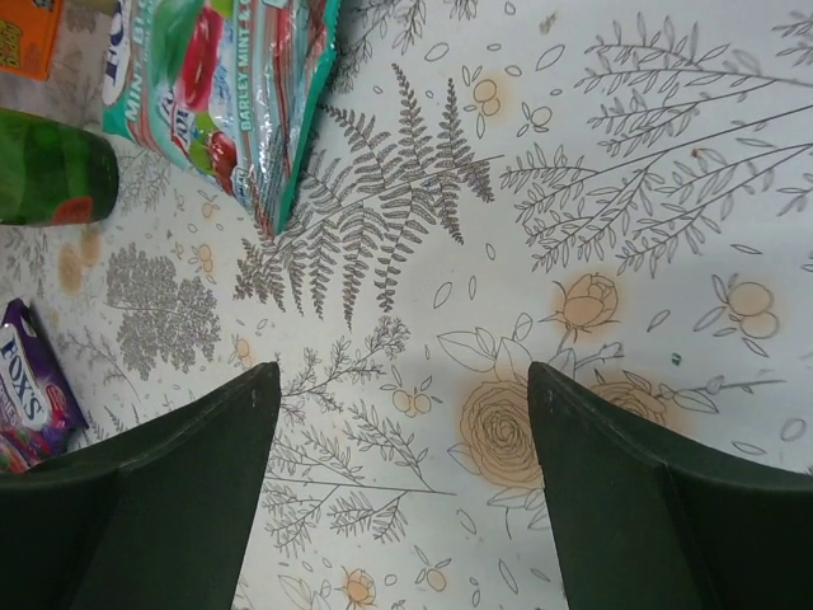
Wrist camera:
**how much to nudge the hand left or right for the orange packet**
Left 264 millimetres

**distance from fingertips to the green bottle?**
275 millimetres

**How far is the purple candy bag at [38, 403] displaced sideways from the gripper fingers?**
Left 282 millimetres

**How far should the end effector advance along its axis to be level with the purple candy bag at [38, 403]?**
107 millimetres

